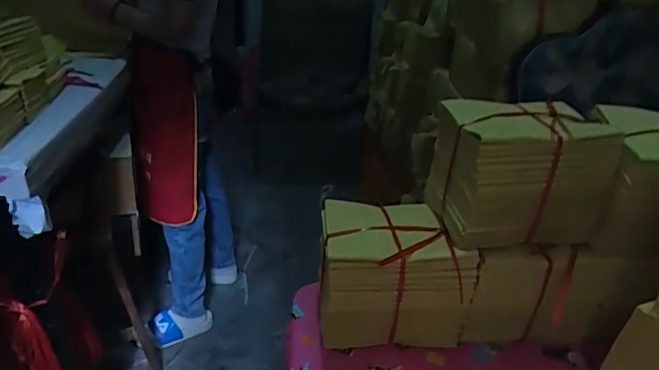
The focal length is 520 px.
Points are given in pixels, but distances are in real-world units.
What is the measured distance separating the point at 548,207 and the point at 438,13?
122.6 cm

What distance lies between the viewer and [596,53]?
3.731ft

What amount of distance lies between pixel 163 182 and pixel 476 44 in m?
0.912

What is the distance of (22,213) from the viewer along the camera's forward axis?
827 mm

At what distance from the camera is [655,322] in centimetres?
46.8

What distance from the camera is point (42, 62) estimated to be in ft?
3.648

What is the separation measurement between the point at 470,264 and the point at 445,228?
0.158 feet

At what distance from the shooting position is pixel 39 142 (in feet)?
3.278

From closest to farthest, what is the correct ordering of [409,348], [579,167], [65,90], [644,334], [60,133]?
1. [644,334]
2. [579,167]
3. [409,348]
4. [60,133]
5. [65,90]

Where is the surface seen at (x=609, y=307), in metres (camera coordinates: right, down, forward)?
(0.321, 0.140, 0.592)

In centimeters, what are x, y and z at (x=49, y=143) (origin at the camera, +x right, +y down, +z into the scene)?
(-53.8, -7.9, 99.2)

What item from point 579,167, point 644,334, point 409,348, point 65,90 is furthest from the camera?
point 65,90

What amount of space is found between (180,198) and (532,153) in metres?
1.111

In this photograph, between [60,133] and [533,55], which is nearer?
[60,133]

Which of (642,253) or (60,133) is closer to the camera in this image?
(642,253)

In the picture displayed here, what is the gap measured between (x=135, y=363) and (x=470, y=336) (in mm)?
1183

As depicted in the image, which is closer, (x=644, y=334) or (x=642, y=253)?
(x=644, y=334)

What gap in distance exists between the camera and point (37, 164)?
98.6 centimetres

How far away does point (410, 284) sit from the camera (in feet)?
1.831

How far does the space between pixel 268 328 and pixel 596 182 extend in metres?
1.284

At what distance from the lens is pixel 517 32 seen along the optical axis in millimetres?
1167

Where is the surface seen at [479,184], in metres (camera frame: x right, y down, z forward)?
(0.148, 0.000, 0.511)

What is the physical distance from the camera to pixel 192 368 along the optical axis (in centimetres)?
148.5
